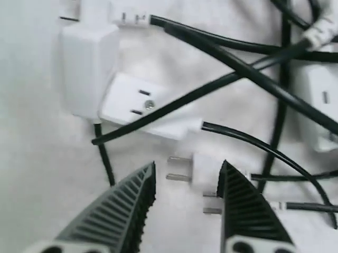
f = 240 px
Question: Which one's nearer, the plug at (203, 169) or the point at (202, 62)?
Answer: the point at (202, 62)

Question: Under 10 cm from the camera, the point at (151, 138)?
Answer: no

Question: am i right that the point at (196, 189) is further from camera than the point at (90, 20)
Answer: yes

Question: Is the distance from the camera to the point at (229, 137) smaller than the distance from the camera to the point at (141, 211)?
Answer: no

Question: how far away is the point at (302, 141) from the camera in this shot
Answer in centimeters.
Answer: 14.6 cm

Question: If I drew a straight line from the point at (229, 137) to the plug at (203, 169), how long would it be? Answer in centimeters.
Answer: 2.7 cm

